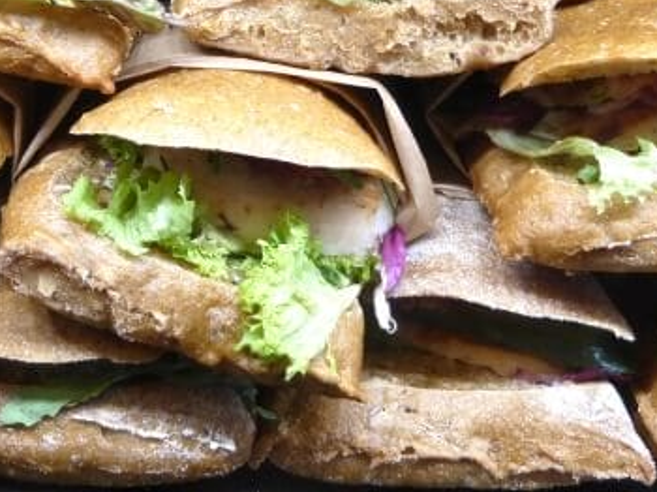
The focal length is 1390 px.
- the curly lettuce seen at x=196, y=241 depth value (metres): 0.40
